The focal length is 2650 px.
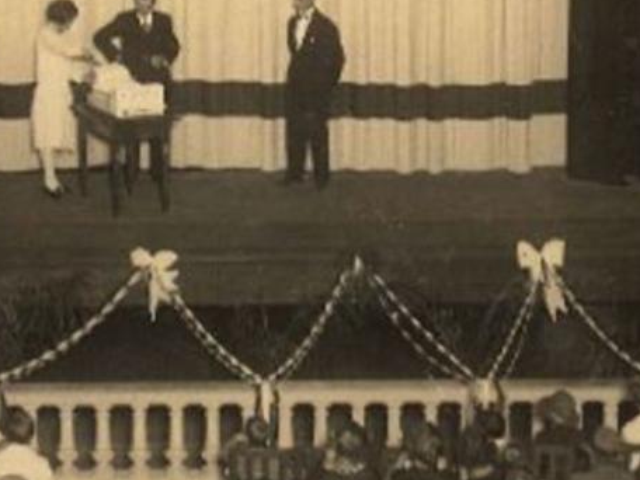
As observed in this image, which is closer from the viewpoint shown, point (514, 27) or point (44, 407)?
point (44, 407)

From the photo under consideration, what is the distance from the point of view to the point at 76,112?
19.4 metres

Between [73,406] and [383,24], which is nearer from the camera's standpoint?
[73,406]

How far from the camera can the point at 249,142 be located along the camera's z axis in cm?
2191

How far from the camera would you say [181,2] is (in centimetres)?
2198

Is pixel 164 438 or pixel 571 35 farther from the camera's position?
pixel 571 35

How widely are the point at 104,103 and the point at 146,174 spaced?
8.60 ft

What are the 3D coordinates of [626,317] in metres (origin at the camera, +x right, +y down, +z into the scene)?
(1.97, 0.50, 17.26)

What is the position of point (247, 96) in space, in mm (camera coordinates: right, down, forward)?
(-598, -1193, 21960)

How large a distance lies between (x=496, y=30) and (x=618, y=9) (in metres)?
1.74

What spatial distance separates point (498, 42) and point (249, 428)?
995 centimetres

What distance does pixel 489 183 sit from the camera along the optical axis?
2102cm

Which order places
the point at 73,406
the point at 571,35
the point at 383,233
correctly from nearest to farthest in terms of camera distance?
1. the point at 73,406
2. the point at 383,233
3. the point at 571,35

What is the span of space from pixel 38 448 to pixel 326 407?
6.19 ft

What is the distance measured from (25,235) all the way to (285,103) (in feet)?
12.7

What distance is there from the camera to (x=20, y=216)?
61.6 feet

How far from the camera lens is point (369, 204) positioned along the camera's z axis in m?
19.5

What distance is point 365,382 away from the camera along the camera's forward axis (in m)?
14.7

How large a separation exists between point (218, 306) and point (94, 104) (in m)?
2.49

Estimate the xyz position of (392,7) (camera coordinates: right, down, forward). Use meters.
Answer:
(0.60, -1.93, 22.05)

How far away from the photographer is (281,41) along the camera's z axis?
2212cm

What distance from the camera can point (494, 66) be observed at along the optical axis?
22.1 meters

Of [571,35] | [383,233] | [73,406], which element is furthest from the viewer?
[571,35]
